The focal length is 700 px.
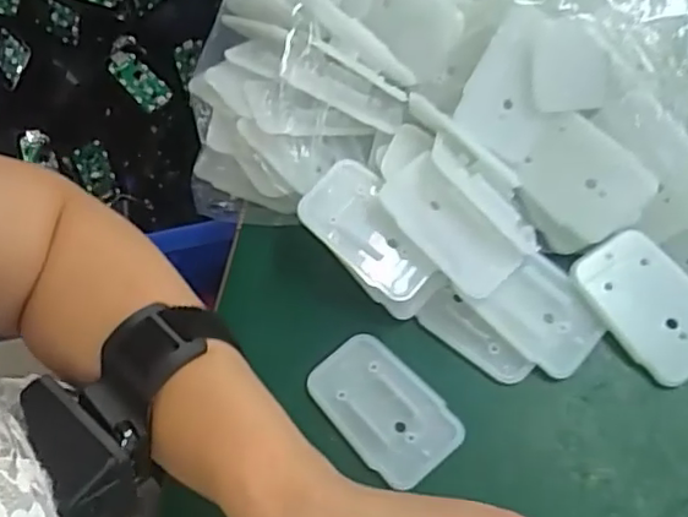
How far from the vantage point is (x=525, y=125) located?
364 mm

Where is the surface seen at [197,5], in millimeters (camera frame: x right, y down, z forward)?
(-132, -225, 620)

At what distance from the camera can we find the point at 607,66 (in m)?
0.345

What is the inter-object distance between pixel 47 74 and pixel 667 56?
511 mm

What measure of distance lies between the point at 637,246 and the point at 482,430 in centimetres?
11.3

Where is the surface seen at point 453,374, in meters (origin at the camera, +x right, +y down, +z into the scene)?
(0.050, 0.056, 0.349)

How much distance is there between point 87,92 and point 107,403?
0.442m

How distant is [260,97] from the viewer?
0.372m

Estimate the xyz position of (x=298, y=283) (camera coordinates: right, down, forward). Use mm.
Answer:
(-26, 13, 374)

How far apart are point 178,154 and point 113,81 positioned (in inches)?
3.62

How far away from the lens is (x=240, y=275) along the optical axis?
1.253 feet

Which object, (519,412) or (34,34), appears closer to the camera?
(519,412)

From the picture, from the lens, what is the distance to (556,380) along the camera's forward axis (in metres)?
0.346

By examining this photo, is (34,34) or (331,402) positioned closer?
(331,402)

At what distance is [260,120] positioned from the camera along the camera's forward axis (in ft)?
1.186

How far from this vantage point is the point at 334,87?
1.187ft

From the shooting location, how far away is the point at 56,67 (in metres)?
0.625

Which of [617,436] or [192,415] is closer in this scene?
[192,415]

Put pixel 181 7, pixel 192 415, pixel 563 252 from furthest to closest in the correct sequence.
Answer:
1. pixel 181 7
2. pixel 563 252
3. pixel 192 415

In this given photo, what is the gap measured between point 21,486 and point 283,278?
0.669 ft

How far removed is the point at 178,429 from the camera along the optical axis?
0.837 feet

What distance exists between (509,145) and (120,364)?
0.709 ft

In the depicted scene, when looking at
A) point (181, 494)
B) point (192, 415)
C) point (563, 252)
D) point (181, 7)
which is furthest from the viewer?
point (181, 7)
